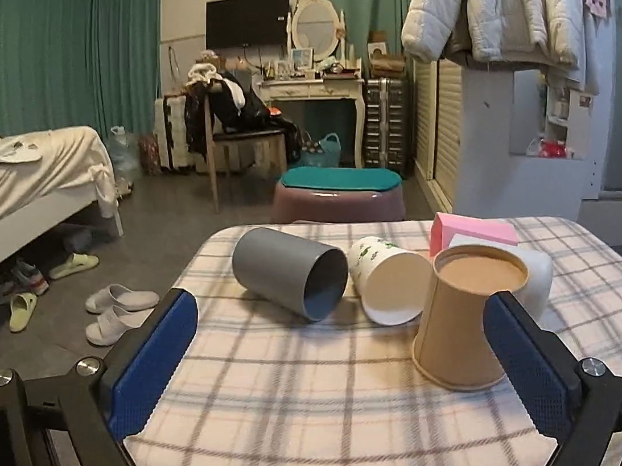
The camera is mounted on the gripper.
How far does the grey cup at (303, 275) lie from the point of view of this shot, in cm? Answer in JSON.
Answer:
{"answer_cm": 28.9}
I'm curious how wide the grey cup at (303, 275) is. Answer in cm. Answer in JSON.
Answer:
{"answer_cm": 6.5}
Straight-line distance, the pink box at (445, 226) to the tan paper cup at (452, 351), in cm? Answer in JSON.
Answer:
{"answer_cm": 16.7}
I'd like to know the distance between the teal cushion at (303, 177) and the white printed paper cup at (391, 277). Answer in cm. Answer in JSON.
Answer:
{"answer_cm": 65.1}
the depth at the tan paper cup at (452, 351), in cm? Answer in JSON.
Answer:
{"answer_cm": 22.1}
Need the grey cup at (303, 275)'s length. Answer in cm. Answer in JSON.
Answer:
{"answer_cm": 11.6}
